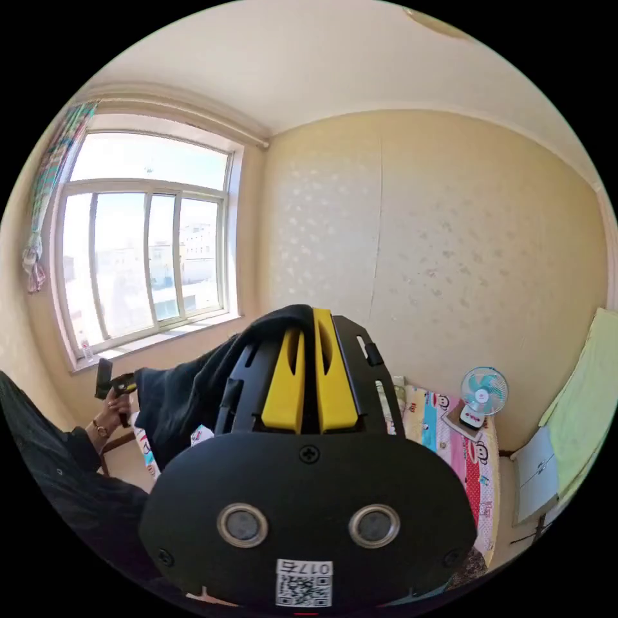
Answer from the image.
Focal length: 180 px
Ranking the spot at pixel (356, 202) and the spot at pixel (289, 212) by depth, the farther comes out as the spot at pixel (289, 212).
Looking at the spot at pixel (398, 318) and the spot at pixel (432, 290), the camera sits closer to the spot at pixel (432, 290).
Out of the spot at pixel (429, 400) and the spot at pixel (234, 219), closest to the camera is the spot at pixel (429, 400).
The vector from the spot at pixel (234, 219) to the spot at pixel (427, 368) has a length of 2.3 meters.
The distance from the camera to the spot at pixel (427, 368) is 1.2 meters.
